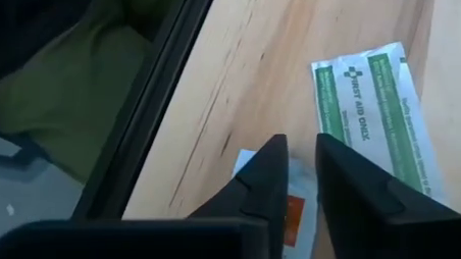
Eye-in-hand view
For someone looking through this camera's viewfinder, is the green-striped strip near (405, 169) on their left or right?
right
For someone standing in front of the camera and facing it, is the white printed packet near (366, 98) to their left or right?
left
